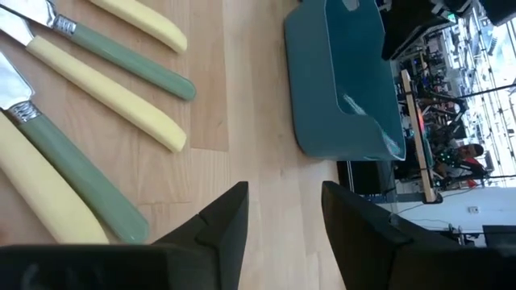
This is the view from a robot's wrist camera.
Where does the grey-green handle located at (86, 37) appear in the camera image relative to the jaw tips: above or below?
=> Above.
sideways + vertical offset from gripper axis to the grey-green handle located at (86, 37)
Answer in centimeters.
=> 12.0 cm to the left; 6.3 cm up.
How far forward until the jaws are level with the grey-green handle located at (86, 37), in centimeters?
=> 8.1 cm.
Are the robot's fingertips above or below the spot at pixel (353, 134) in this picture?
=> Below.
